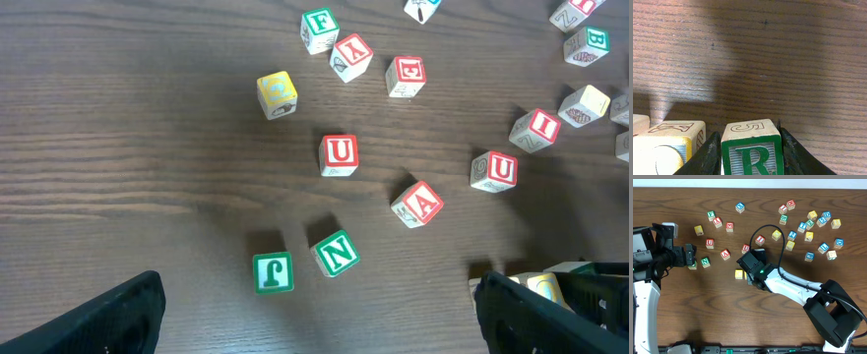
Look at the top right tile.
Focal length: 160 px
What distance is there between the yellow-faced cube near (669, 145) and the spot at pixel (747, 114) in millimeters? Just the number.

50

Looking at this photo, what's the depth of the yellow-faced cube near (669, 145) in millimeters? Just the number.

76

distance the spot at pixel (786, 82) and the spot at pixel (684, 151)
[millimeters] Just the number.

74

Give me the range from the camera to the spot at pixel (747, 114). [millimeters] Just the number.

107

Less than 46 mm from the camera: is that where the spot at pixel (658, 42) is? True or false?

false

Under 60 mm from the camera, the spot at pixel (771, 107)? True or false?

false

